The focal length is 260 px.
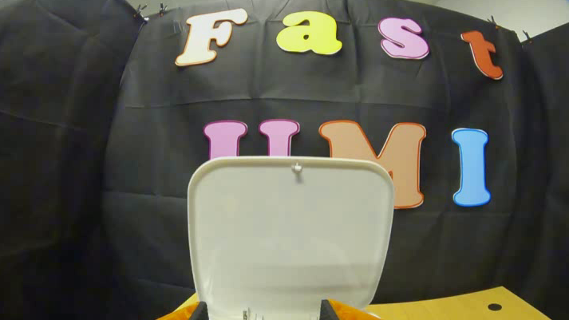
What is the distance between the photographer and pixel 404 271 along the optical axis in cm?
66.6

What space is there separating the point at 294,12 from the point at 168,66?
0.526m

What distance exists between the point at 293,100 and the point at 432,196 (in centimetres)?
55.3

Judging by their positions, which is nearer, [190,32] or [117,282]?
[117,282]

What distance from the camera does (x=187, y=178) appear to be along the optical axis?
0.744 metres

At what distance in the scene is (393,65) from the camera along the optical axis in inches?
30.01

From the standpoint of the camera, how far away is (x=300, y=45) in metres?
0.798

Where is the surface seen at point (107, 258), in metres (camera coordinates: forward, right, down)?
(0.704, -0.656, 0.403)

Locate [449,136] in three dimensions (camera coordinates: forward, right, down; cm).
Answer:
(69.8, 53.9, -10.1)

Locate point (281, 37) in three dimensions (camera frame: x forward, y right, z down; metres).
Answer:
(0.803, -0.003, -0.493)

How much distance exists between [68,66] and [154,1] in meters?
0.683

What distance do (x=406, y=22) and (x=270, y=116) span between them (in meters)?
0.698

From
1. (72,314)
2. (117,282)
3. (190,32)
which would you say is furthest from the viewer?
(190,32)

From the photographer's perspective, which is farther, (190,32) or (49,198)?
(190,32)

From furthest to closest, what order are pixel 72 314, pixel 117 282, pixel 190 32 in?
pixel 190 32
pixel 117 282
pixel 72 314

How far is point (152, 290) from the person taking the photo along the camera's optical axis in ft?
2.282

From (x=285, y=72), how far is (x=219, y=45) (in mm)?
272

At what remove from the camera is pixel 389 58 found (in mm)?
769

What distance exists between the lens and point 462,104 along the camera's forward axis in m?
0.694

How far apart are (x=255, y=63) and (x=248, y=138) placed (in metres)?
0.299

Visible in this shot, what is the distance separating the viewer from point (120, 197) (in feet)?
2.389

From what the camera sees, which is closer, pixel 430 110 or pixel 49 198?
pixel 49 198

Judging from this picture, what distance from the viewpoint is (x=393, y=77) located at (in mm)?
752
